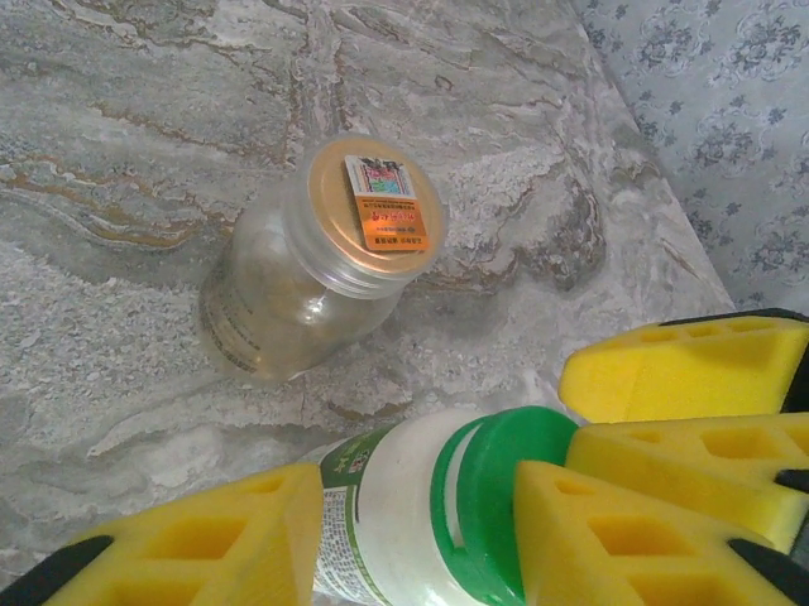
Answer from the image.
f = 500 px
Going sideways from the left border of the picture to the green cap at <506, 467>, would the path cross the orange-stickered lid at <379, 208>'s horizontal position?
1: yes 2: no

1

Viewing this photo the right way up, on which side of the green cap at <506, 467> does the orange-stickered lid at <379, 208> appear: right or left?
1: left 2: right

1

